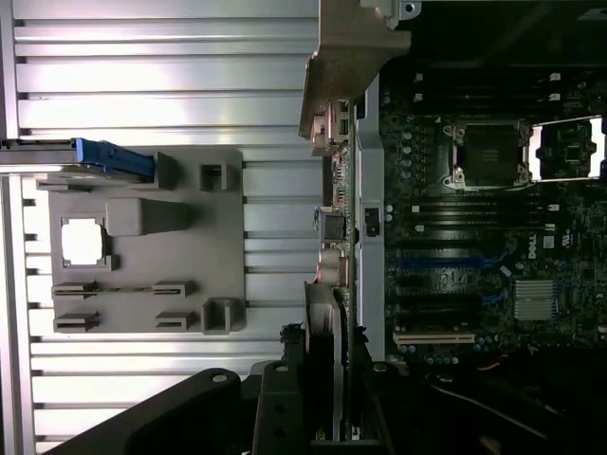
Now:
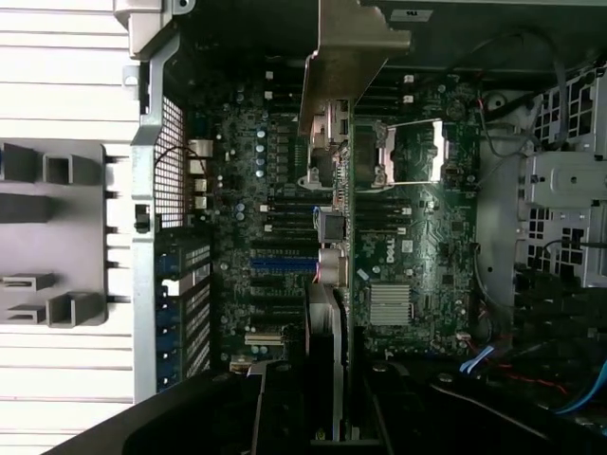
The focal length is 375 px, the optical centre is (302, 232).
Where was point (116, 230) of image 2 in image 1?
[251, 235]
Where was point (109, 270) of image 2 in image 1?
[247, 275]
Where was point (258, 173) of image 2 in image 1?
[404, 175]
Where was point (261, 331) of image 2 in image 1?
[409, 330]
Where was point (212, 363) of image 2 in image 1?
hidden
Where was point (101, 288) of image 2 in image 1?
[241, 293]
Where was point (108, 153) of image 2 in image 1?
[244, 158]
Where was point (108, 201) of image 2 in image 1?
[245, 206]
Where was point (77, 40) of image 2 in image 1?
[213, 47]
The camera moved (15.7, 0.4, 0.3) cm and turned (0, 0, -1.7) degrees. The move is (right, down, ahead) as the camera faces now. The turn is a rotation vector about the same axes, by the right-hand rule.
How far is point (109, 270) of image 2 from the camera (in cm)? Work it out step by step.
Same point in image 1: (247, 275)
Lens distortion: small
With the camera's turn undone = (247, 275) rotated by (0, 0, 1.7) degrees = (246, 273)
Parallax in x = 246 - 109 = 137 px
Pixels from centre = 246 - 302 = -56 px
Depth = (focal length * move right - pixels from centre * move ahead) / parallax = (375 * 15.7 - (-56) * 0.3) / 137 = (5887.5 - (-16.8)) / 137 = 5904.3 / 137 = 43.1 cm
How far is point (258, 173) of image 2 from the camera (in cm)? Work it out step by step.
Same point in image 1: (404, 175)
Lens distortion: small
With the camera's turn undone = (404, 175) rotated by (0, 0, 1.7) degrees = (406, 178)
Parallax in x = 406 - 258 = 148 px
Pixels from centre = 406 - 302 = 104 px
Depth = (focal length * move right - pixels from centre * move ahead) / parallax = (375 * 15.7 - 104 * 0.3) / 148 = (5887.5 - 31.2) / 148 = 5856.3 / 148 = 39.6 cm
